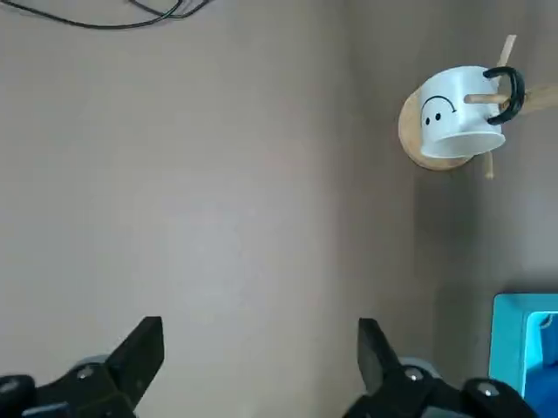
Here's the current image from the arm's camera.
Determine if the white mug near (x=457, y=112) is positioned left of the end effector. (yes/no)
No.

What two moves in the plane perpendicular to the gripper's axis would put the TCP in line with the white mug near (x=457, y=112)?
It's 20.5 centimeters to the right and 13.6 centimeters up in the gripper's frame.

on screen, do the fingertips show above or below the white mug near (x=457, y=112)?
The fingertips appear below the white mug near (x=457, y=112) in the image.

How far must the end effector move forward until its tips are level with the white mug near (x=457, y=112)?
24.9 centimeters more.

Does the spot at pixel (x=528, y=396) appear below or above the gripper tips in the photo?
In the photo, the spot at pixel (x=528, y=396) is below the gripper tips.

